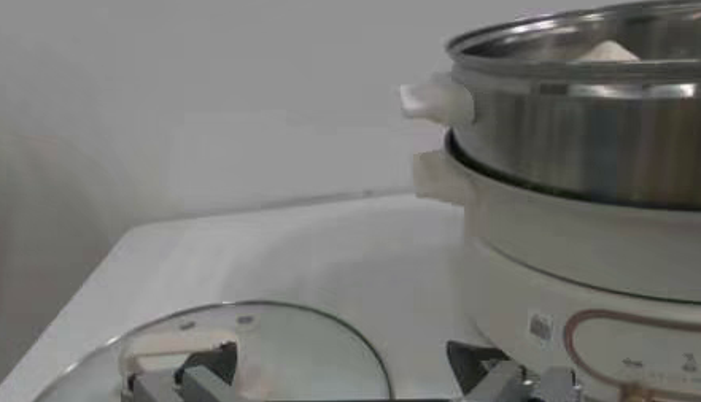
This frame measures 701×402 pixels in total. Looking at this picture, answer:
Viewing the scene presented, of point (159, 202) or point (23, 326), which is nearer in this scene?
point (159, 202)

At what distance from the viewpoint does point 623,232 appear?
0.943 ft

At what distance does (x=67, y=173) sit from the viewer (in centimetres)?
71.0

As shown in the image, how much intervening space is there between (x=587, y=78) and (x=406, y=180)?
0.454 meters

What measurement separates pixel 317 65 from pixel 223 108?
134 mm

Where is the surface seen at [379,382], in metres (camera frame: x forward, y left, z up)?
(0.379, -0.020, -0.132)

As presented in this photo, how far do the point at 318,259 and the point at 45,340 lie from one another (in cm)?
28.6

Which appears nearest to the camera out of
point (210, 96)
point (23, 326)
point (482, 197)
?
point (482, 197)

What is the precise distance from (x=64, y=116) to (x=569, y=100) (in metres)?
0.641

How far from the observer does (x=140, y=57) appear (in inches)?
25.90

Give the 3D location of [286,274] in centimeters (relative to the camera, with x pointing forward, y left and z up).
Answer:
(54.8, 6.8, -7.7)

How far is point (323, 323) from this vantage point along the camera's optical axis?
451 millimetres

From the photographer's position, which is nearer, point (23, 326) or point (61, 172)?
point (61, 172)

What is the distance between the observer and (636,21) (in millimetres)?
479

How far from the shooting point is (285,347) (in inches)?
16.82

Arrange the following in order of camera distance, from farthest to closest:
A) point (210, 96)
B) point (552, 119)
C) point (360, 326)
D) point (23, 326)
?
1. point (23, 326)
2. point (210, 96)
3. point (360, 326)
4. point (552, 119)

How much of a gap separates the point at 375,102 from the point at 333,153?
0.087 m

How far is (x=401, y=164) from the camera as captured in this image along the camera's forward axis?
715 millimetres

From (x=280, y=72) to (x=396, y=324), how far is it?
371 millimetres

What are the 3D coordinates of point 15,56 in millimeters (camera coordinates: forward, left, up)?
(652, 432, 186)

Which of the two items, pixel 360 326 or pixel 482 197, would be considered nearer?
pixel 482 197

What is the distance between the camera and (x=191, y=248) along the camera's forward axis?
25.03 inches

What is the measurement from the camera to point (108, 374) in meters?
0.420
